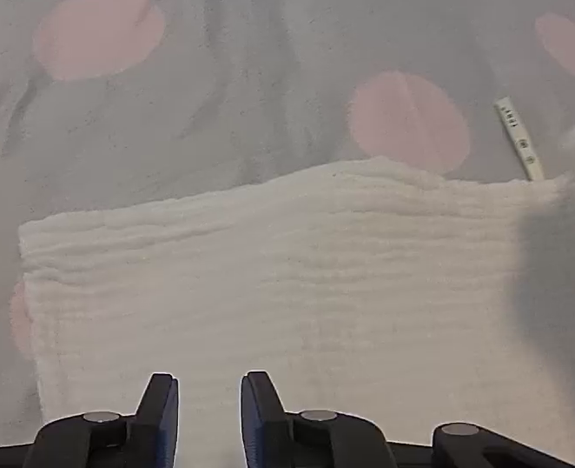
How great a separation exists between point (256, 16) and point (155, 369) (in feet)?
0.717

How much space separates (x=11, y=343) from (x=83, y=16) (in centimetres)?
19.1

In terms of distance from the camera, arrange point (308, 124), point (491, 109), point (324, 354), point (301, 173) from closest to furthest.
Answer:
point (324, 354), point (301, 173), point (308, 124), point (491, 109)

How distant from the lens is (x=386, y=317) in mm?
269

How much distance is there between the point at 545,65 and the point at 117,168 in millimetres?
295

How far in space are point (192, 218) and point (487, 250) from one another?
137 millimetres

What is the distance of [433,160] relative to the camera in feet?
1.122

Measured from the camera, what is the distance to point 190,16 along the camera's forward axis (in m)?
0.352

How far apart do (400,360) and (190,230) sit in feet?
0.342

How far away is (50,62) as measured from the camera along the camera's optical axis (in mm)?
314

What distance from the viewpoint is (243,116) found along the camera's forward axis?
1.065 feet

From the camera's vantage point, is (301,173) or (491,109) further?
(491,109)

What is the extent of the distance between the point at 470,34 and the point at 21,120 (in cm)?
28.7

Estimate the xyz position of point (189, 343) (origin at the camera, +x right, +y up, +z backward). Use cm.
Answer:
(-3.8, -4.3, -25.1)

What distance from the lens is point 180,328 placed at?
25.4 centimetres

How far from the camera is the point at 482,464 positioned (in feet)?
0.291

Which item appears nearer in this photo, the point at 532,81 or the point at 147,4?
the point at 147,4

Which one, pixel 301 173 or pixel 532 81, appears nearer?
pixel 301 173

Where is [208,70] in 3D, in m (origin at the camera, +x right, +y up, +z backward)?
(-0.041, 0.087, -0.335)

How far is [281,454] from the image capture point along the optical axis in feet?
0.337

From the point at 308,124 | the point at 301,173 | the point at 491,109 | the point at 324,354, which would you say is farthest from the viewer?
the point at 491,109

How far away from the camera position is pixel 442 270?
11.17 inches

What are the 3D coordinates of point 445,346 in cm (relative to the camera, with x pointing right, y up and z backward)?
(6.8, -4.8, -26.9)
